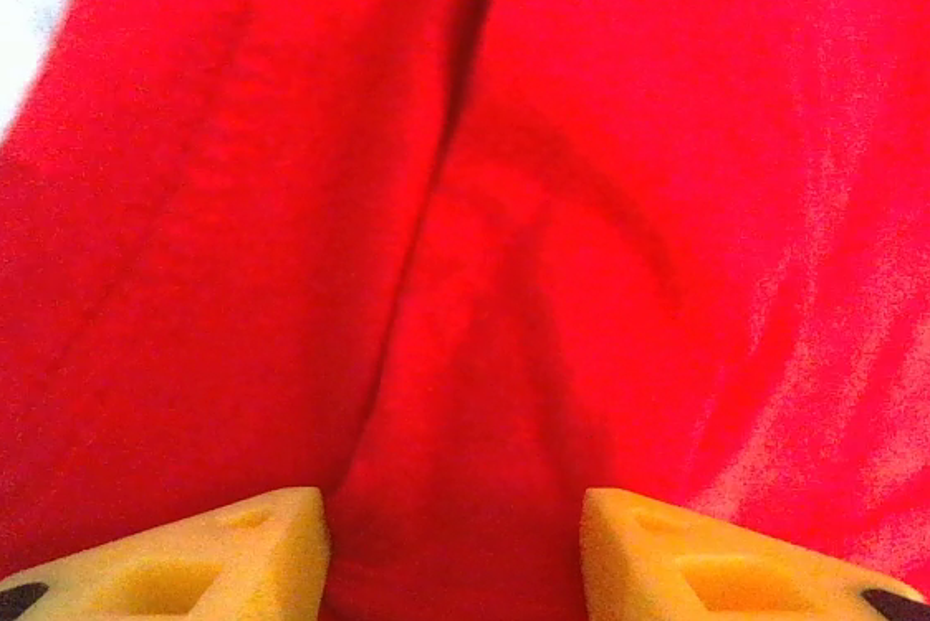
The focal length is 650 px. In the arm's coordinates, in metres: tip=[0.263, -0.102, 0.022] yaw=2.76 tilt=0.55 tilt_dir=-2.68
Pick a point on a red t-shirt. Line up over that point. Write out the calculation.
Red t-shirt: pixel (454, 206)
Going straight down, the gripper lands at: (444, 518)
Offset right in the image: about 0.001 m
Offset up in the image: about 0.045 m
Image right, in the arm's axes = (cos(yaw), sin(yaw)) = (cos(2.76), sin(2.76)) = (-0.928, 0.372)
Image up, in the arm's axes = (-sin(yaw), cos(yaw)) = (-0.372, -0.928)
Move = offset right * image right + offset up * image up = 0.001 * (-0.928, 0.372) + 0.045 * (-0.372, -0.928) = (-0.018, -0.041) m
Target = tip + move = (0.263, -0.102) + (-0.018, -0.041) = (0.245, -0.143) m
Distance to move = sqrt((-0.018)^2 + (-0.041)^2) = 0.045 m
Lined up before moving (within 0.02 m)? 0.045 >= 0.02, so no
